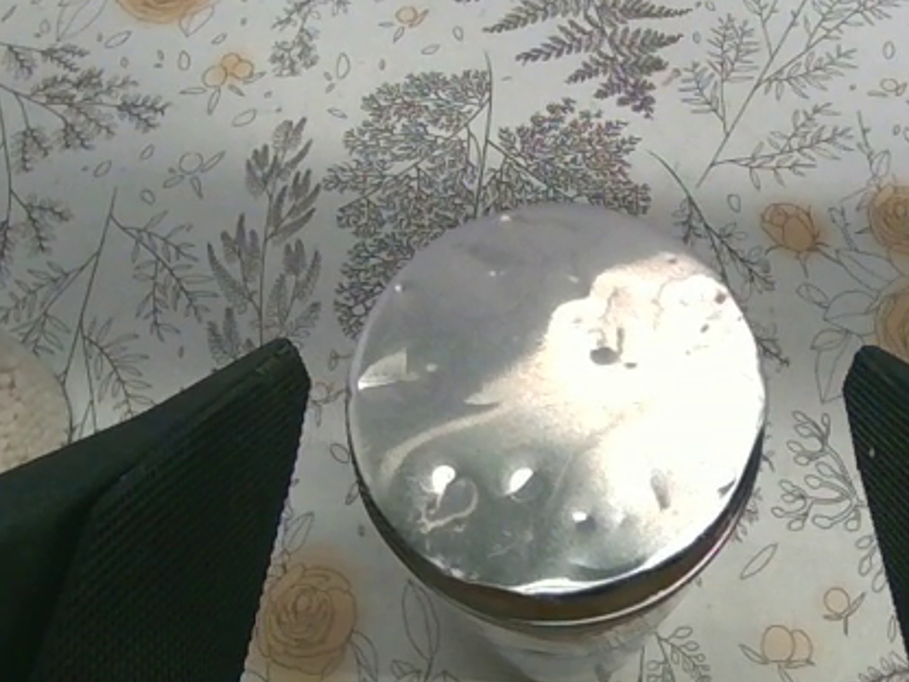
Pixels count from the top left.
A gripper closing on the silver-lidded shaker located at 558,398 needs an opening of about 0.06 metres.
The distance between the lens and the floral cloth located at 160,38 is 0.34 metres.
